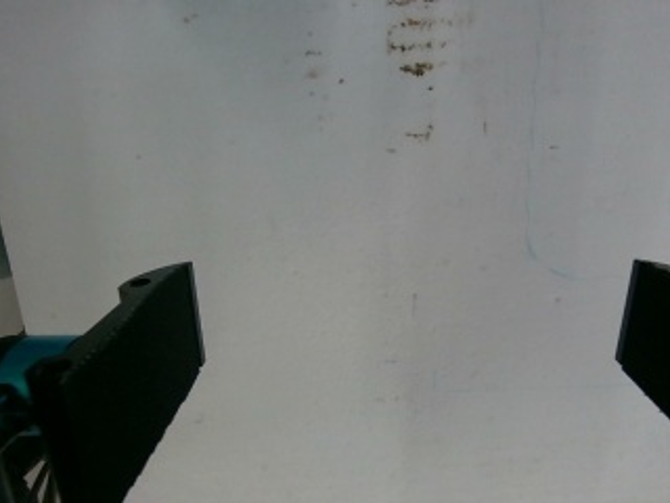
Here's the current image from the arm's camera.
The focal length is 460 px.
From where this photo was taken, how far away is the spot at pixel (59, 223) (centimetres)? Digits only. 26.7
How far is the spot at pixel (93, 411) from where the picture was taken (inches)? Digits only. 2.5
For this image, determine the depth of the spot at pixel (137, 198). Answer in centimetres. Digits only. 26.0
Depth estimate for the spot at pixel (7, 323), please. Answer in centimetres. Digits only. 99.9
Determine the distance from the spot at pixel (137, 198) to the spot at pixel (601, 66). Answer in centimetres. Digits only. 25.9
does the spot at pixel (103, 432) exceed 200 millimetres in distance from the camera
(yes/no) No.
